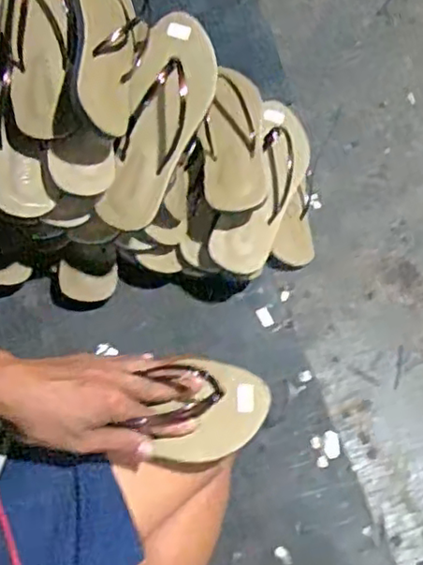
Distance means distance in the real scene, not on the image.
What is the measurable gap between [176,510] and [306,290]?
36.7cm

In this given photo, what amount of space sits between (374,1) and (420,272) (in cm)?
55.9

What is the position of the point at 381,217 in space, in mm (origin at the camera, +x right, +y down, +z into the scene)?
(238, -93, 921)

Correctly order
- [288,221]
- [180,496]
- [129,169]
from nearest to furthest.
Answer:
[180,496] → [129,169] → [288,221]

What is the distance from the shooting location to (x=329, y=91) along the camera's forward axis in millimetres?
1058

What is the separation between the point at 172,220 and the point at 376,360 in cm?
30.7

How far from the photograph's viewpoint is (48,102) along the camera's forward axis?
2.000ft

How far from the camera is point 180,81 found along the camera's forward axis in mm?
654

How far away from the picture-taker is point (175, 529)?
0.553m

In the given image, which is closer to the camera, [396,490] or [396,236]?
[396,490]

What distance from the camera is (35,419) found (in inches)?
18.54

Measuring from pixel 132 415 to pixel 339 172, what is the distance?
58.9 cm

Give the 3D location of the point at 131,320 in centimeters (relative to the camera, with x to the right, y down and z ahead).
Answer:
(-10.4, 4.9, 78.4)

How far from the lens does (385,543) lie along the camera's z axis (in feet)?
2.280

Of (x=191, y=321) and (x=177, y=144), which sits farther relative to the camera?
(x=191, y=321)

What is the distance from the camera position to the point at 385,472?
737 mm

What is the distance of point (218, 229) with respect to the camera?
750 mm

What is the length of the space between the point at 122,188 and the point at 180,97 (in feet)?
0.380

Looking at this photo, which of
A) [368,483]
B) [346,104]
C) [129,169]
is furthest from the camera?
[346,104]

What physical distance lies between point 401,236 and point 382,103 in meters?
0.280

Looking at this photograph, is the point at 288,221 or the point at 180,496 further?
the point at 288,221

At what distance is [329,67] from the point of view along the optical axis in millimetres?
1081

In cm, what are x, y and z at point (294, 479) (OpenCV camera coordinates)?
(8.9, 21.8, 70.2)
